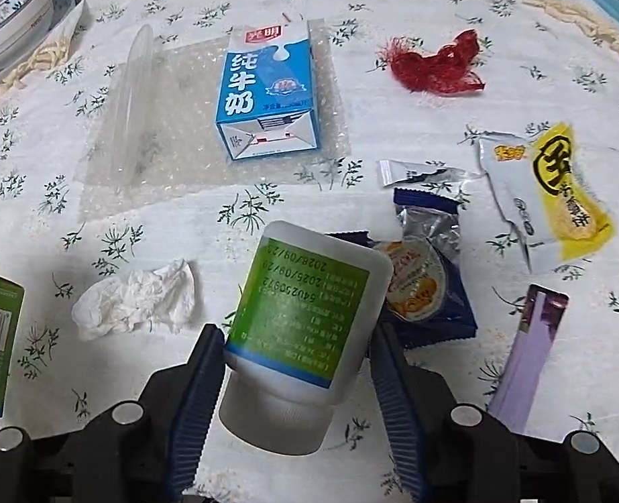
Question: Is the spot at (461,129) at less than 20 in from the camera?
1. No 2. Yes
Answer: 2. Yes

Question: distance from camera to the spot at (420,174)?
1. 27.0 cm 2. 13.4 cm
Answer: 1. 27.0 cm

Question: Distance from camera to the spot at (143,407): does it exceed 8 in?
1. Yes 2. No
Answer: 2. No

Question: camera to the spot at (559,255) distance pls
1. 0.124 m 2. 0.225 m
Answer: 2. 0.225 m

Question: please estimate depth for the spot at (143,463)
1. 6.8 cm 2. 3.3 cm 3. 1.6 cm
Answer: 1. 6.8 cm

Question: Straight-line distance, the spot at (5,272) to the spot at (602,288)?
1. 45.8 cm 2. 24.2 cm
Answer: 1. 45.8 cm

